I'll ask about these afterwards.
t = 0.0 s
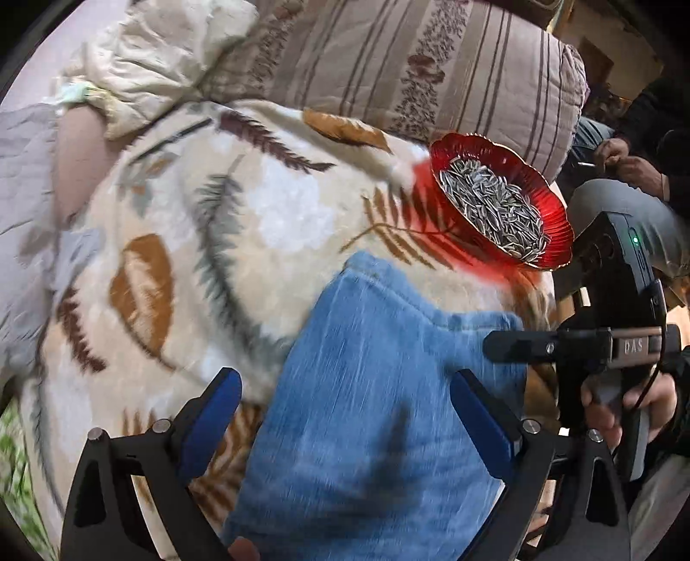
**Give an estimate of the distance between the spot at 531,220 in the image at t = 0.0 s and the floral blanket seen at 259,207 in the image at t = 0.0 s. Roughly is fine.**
330 mm

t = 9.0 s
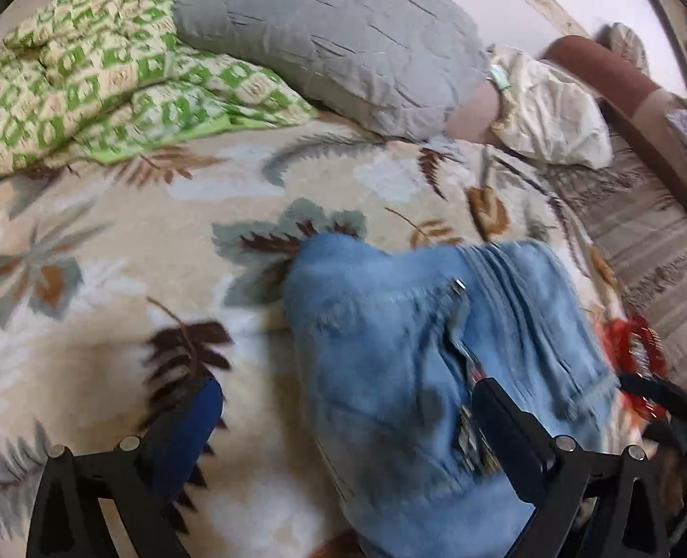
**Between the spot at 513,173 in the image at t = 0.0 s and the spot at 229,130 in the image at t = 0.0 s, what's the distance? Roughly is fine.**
412 mm

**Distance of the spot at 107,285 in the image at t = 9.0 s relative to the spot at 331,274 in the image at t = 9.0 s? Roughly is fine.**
174 mm

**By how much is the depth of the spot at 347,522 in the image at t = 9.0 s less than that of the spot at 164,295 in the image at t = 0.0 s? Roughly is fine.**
67 mm

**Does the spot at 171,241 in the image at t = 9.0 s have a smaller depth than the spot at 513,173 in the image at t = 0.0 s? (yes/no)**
Yes

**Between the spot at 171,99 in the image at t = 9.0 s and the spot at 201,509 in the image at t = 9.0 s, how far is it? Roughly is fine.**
413 mm

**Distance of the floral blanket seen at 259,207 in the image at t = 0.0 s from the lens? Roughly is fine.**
251 mm

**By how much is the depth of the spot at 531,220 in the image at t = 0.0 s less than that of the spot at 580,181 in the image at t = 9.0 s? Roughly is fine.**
269 mm

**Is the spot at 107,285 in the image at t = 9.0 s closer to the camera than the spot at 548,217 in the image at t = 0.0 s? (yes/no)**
Yes

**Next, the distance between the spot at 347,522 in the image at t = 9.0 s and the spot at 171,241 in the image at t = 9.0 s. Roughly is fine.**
245 mm

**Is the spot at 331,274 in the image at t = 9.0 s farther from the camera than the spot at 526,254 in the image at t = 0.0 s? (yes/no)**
No

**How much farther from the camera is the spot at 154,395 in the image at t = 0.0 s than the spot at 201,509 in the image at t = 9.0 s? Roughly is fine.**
51 mm

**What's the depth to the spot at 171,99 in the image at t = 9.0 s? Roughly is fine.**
277 mm

